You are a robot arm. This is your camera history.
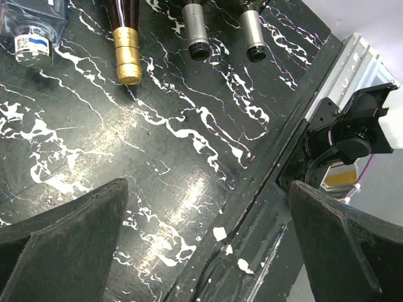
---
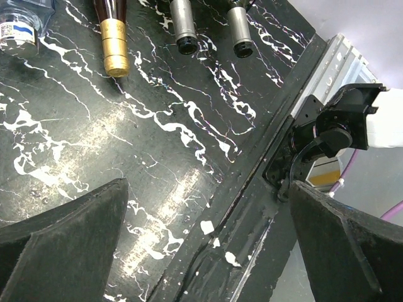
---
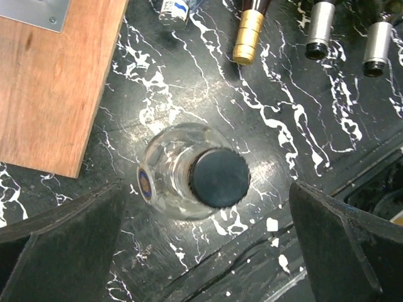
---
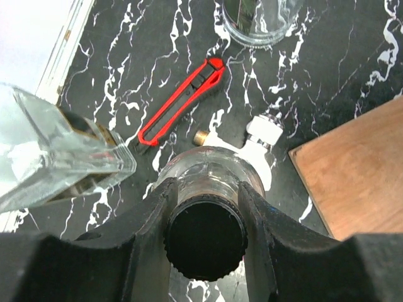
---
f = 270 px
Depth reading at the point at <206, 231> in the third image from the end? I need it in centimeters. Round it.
~38 centimetres
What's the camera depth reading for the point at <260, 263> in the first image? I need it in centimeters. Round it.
~38 centimetres
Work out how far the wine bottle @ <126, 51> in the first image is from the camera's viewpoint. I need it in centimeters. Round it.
~33 centimetres
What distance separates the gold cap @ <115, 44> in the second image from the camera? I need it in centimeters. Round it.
~33 centimetres
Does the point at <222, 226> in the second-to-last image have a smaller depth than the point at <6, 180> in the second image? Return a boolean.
False
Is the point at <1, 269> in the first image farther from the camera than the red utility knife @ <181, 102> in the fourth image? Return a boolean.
False
